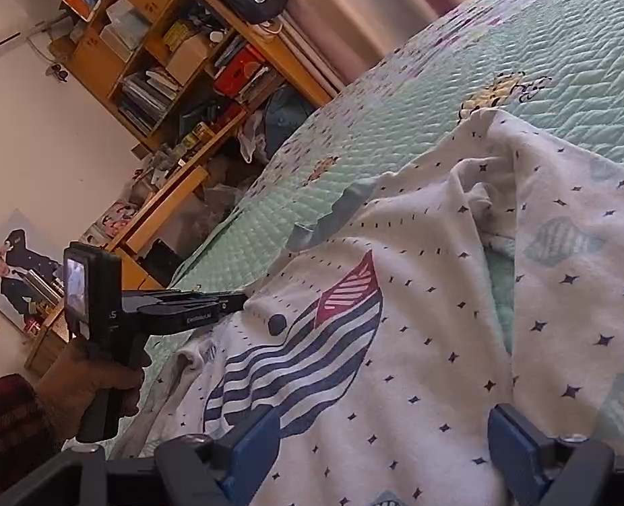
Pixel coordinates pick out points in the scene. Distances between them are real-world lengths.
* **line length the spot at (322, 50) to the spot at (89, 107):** 1.4 metres.
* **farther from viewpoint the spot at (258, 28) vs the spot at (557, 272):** The spot at (258, 28).
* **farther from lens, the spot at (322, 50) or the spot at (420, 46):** The spot at (322, 50).
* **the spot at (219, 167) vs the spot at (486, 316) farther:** The spot at (219, 167).
